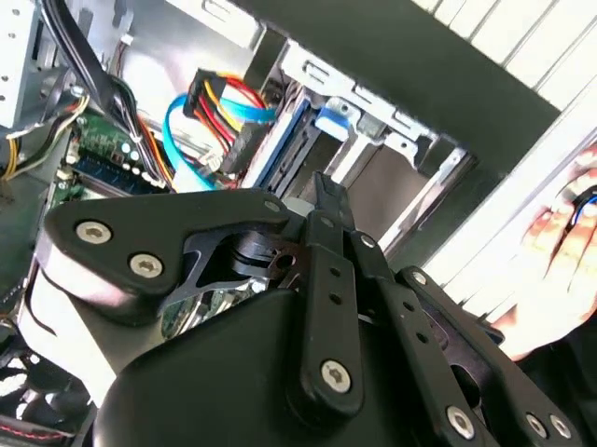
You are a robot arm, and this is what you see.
distance from the surface at (76, 277) to the surface at (378, 250) is roughly 89 mm
Of the surface at (40, 175) and the surface at (378, 250), the camera is farther from the surface at (40, 175).
Comparing the surface at (523, 218) and the surface at (486, 135), the more distant object is the surface at (523, 218).
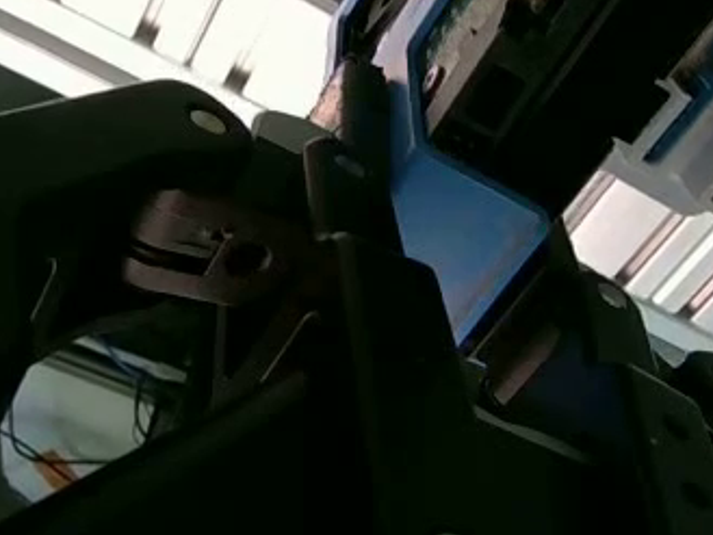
distance from the surface at (402, 204) to the surface at (629, 178) is roughly 257 mm
Of the surface at (629, 178) and the surface at (402, 204), the camera is farther from the surface at (629, 178).
Comparing the surface at (506, 118) and the surface at (46, 59), the more distant object is the surface at (46, 59).
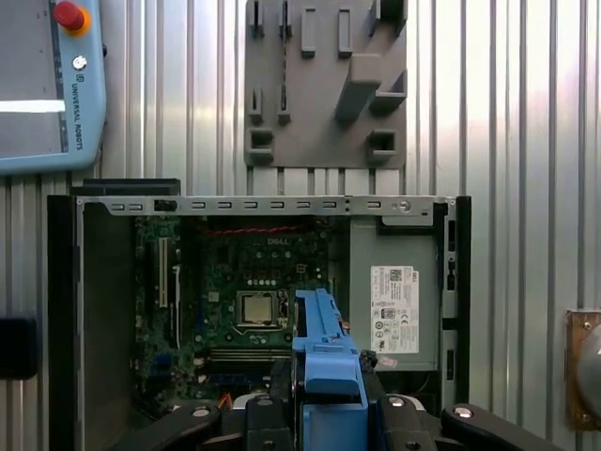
distance from the surface at (155, 351) to the surface at (36, 177) is roughly 277 mm
Of the surface at (192, 392) and the surface at (338, 403), the camera is farther from the surface at (192, 392).
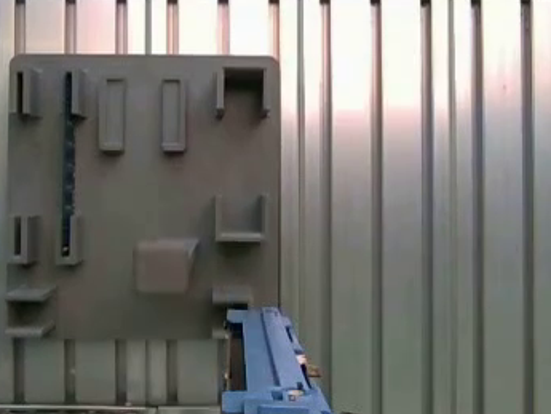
distance from the surface at (438, 282) to the surface at (170, 85) is roughly 257 mm
